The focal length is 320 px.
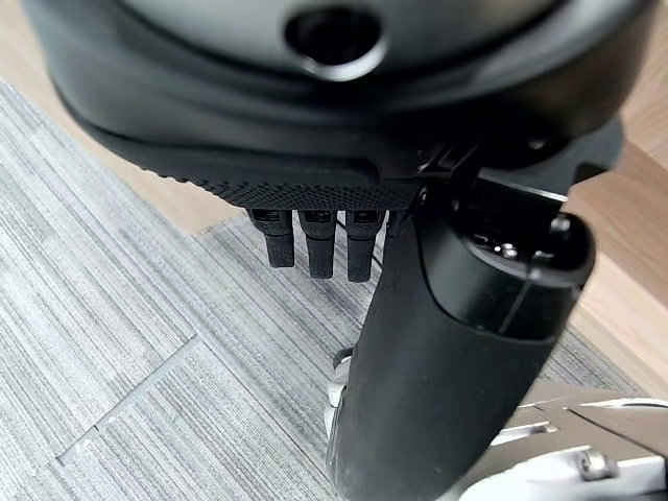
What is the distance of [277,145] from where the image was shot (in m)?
0.060

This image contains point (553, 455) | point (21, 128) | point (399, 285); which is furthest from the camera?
point (21, 128)

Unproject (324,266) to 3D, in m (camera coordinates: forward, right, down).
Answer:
(0.181, -0.014, 0.002)

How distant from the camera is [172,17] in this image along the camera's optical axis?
42mm

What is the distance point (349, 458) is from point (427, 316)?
66mm

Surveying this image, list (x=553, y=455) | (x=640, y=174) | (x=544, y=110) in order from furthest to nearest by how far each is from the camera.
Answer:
(x=640, y=174), (x=553, y=455), (x=544, y=110)

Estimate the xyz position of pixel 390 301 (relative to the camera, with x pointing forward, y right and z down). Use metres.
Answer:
(0.076, 0.010, 0.009)

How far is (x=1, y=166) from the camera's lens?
631mm

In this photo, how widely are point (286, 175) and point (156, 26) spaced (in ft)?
0.107

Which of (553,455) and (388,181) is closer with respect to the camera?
(388,181)

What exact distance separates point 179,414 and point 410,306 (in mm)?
607

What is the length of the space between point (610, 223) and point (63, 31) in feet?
2.215

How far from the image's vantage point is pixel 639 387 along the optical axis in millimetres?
544

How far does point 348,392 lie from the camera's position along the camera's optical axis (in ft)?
0.343

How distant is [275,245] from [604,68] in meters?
0.125

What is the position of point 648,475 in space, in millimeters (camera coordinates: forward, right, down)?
(93, 91, 64)

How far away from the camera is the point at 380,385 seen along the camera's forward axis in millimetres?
82

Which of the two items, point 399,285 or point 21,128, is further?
point 21,128

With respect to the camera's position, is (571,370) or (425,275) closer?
(425,275)

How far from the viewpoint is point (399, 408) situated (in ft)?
0.258

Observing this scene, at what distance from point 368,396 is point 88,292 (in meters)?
0.687

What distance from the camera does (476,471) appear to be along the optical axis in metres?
0.108

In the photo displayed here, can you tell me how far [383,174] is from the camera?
0.226 feet
